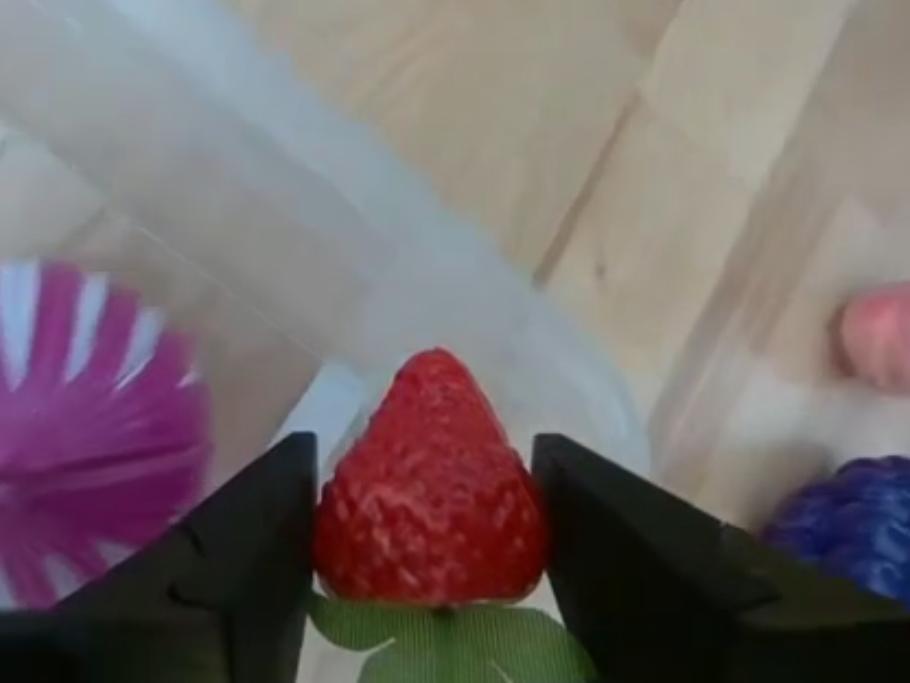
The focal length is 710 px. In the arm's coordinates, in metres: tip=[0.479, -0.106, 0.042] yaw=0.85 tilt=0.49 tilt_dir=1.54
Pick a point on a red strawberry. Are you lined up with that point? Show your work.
Red strawberry: at (429, 504)
Going straight down, the gripper lands at: (434, 471)
Error right in the picture ~ -0.011 m
Error up in the picture ~ 0.001 m
Picture right, in the arm's axes = (cos(yaw), sin(yaw)) = (cos(0.85), sin(0.85)) = (0.660, 0.751)
Picture up, in the arm's axes = (-sin(yaw), cos(yaw)) = (-0.751, 0.660)
Move = error right * picture right + error up * picture up = -0.011 * (0.660, 0.751) + 0.001 * (-0.751, 0.660) = (-0.008, -0.008) m
New position = tip + move = (0.479, -0.106) + (-0.008, -0.008) = (0.471, -0.114) m
Distance to move = sqrt((-0.008)**2 + (-0.008)**2) = 0.011 m
Lined up (within 0.02 m)? 0.011 < 0.02, so yes
